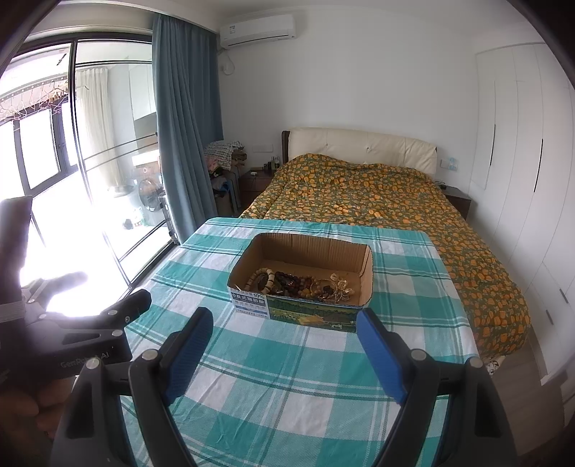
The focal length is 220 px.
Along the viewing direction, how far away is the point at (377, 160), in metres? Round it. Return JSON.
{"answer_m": 2.01}

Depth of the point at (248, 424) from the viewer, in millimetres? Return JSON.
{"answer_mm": 273}

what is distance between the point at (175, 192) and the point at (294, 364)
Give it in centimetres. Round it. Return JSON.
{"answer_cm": 179}

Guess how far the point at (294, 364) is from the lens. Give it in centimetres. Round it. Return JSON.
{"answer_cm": 37}

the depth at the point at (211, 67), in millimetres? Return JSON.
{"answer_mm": 1828}

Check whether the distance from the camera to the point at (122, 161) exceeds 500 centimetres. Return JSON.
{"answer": false}

